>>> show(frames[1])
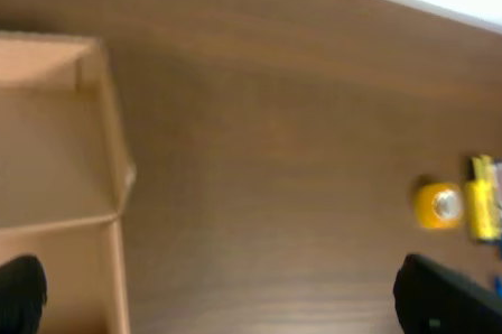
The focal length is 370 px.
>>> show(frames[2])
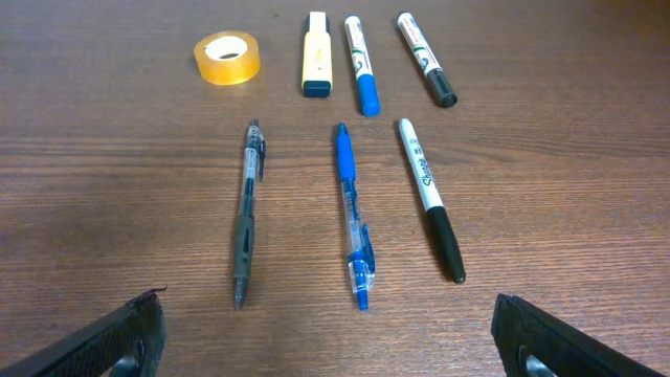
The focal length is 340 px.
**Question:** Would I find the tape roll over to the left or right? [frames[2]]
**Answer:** left

